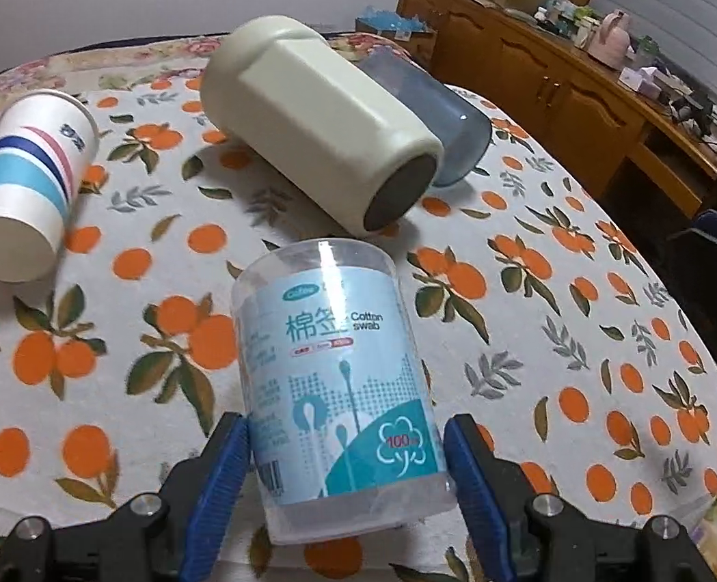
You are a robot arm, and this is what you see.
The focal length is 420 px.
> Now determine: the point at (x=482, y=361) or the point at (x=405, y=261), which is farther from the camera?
point at (x=405, y=261)
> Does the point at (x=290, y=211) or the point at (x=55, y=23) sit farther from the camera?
point at (x=55, y=23)
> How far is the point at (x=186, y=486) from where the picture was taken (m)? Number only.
0.080
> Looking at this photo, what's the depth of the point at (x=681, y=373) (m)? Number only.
0.234
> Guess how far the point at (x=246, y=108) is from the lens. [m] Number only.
0.210
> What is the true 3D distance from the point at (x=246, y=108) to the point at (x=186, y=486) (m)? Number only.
0.195
